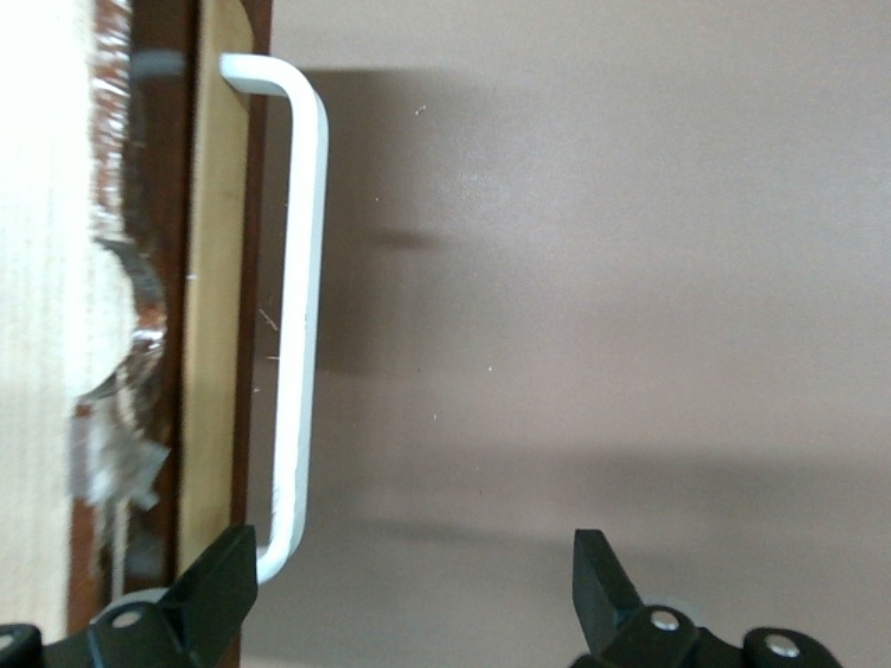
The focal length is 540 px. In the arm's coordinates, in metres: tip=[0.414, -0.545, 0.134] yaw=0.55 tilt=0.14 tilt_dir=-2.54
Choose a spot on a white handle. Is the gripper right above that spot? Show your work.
White handle: pixel (261, 75)
Going straight down, the gripper lands at: (469, 422)
Offset right in the image ≈ -0.044 m
Offset up in the image ≈ 0.142 m
Image right, in the arm's axes = (cos(yaw), sin(yaw)) = (cos(0.55), sin(0.55)) = (0.853, 0.523)
Image up, in the arm's axes = (-sin(yaw), cos(yaw)) = (-0.523, 0.853)
Move = offset right × image right + offset up × image up = -0.044 × (0.853, 0.523) + 0.142 × (-0.523, 0.853) = (-0.112, 0.098) m
New position = tip + move = (0.414, -0.545) + (-0.112, 0.098) = (0.302, -0.447) m
Distance to move = √((-0.112)² + 0.098²) = 0.149 m
Lined up (within 0.02 m)? 0.149 ≥ 0.02, so no
